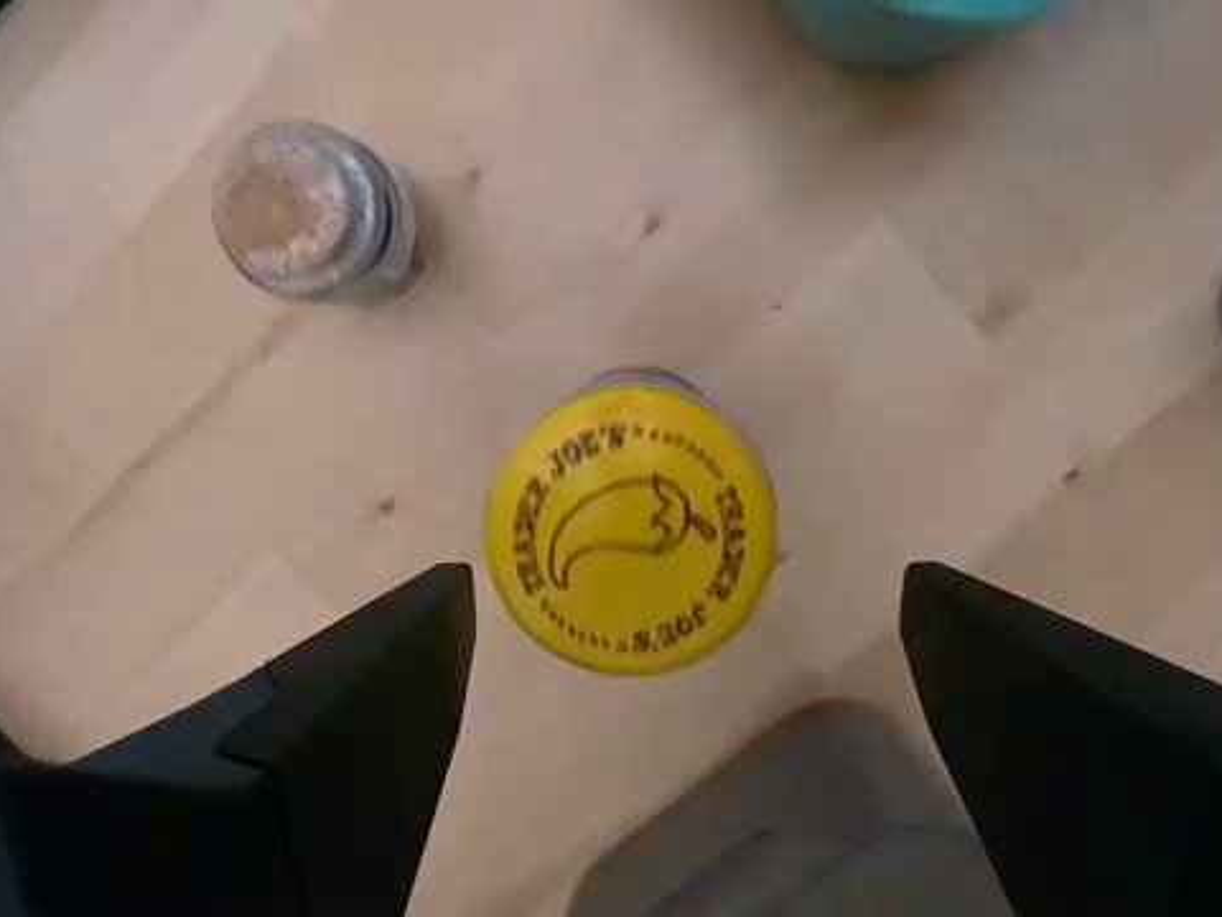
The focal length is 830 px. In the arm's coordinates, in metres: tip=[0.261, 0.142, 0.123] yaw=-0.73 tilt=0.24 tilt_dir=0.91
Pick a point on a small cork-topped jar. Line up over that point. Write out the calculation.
Small cork-topped jar: at (311, 199)
Spot straight below the gripper: (670, 569)
Gap right in the image: about -0.074 m
Gap up in the image: about 0.069 m
Image right, in the arm's axes = (cos(yaw), sin(yaw)) = (cos(-0.73), sin(-0.73)) = (0.745, -0.667)
Image up, in the arm's axes = (-sin(yaw), cos(yaw)) = (0.667, 0.745)
Move = gap right * image right + gap up * image up = -0.074 * (0.745, -0.667) + 0.069 * (0.667, 0.745) = (-0.009, 0.101) m
Goal = tip + move = (0.261, 0.142) + (-0.009, 0.101) = (0.252, 0.243) m
Length of the move = sqrt((-0.009)^2 + 0.101^2) = 0.101 m
Already lined up (within 0.02 m)? 0.101 >= 0.02, so no
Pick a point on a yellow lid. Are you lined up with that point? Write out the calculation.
Yellow lid: at (630, 513)
Spot straight below the gripper: (670, 569)
Gap right in the image: about -0.006 m
Gap up in the image: about 0.010 m
Image right, in the arm's axes = (cos(yaw), sin(yaw)) = (cos(-0.73), sin(-0.73)) = (0.745, -0.667)
Image up, in the arm's axes = (-sin(yaw), cos(yaw)) = (0.667, 0.745)
Move = gap right * image right + gap up * image up = -0.006 * (0.745, -0.667) + 0.010 * (0.667, 0.745) = (0.002, 0.011) m
Goal = tip + move = (0.261, 0.142) + (0.002, 0.011) = (0.263, 0.153) m
Length of the move = sqrt(0.002^2 + 0.011^2) = 0.011 m
Lined up (within 0.02 m)? 0.011 < 0.02, so yes
